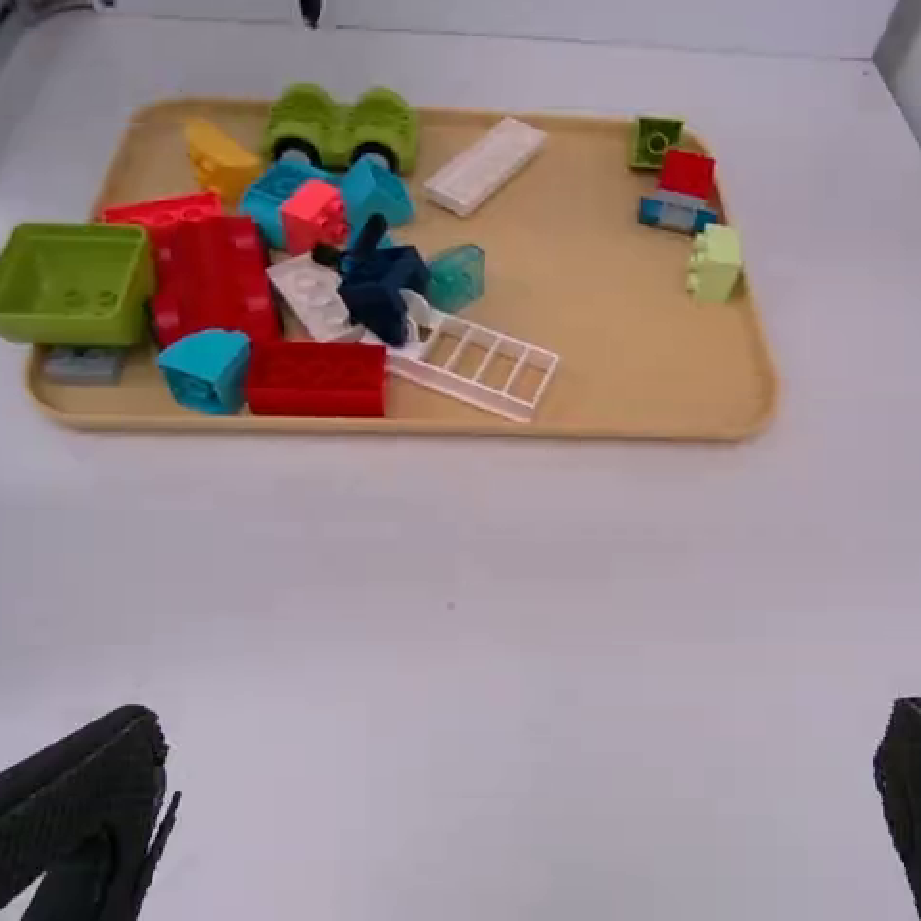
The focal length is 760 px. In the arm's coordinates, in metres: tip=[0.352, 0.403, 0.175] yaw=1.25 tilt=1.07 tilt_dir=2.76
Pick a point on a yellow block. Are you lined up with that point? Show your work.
Yellow block: at (227, 167)
Going straight down, the gripper lands at: (469, 909)
Offset right in the image ≈ -0.154 m
Offset up in the image ≈ 0.363 m
Image right, in the arm's axes = (cos(yaw), sin(yaw)) = (cos(1.25), sin(1.25)) = (0.315, 0.949)
Image up, in the arm's axes = (-sin(yaw), cos(yaw)) = (-0.949, 0.315)
Move = offset right × image right + offset up × image up = -0.154 × (0.315, 0.949) + 0.363 × (-0.949, 0.315) = (-0.393, -0.032) m
Target = tip + move = (0.352, 0.403) + (-0.393, -0.032) = (-0.041, 0.371) m
Distance to move = √((-0.393)² + (-0.032)²) = 0.394 m
Lined up (within 0.02 m)? 0.394 ≥ 0.02, so no
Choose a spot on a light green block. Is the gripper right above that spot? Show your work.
Light green block: at (714, 267)
Going straight down, the gripper lands at: (469, 909)
Offset right in the image ≈ 0.124 m
Offset up in the image ≈ 0.310 m
Image right, in the arm's axes = (cos(yaw), sin(yaw)) = (cos(1.25), sin(1.25)) = (0.315, 0.949)
Image up, in the arm's axes = (-sin(yaw), cos(yaw)) = (-0.949, 0.315)
Move = offset right × image right + offset up × image up = 0.124 × (0.315, 0.949) + 0.310 × (-0.949, 0.315) = (-0.255, 0.215) m
Target = tip + move = (0.352, 0.403) + (-0.255, 0.215) = (0.097, 0.618) m
Distance to move = √((-0.255)² + 0.215²) = 0.334 m
Lined up (within 0.02 m)? 0.334 ≥ 0.02, so no
